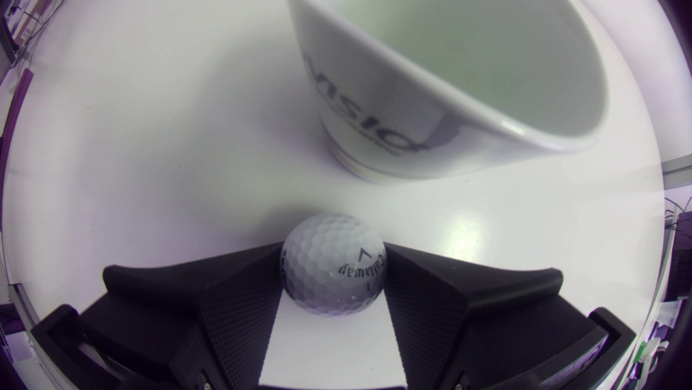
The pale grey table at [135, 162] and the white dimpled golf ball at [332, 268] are 13.9 cm apart.
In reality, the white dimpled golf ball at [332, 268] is 4.9 cm wide.
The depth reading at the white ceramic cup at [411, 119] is 3.4 cm.
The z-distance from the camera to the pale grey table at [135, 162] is 12.1 cm.
